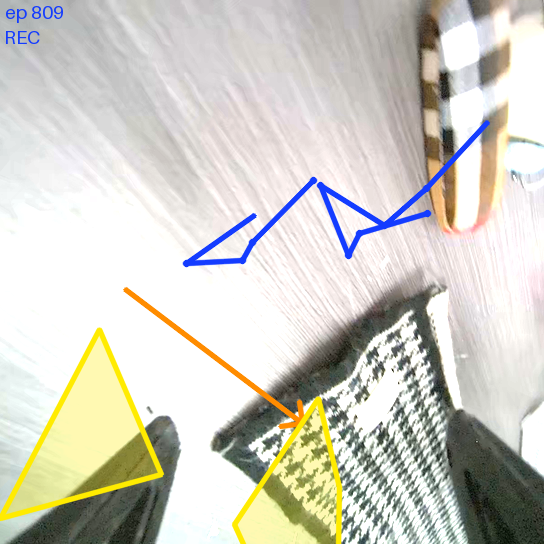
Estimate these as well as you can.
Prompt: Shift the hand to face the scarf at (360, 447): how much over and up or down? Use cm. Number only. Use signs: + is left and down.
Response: -5.0, 17.7

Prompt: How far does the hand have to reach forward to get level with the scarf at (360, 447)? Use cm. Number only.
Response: 11.4

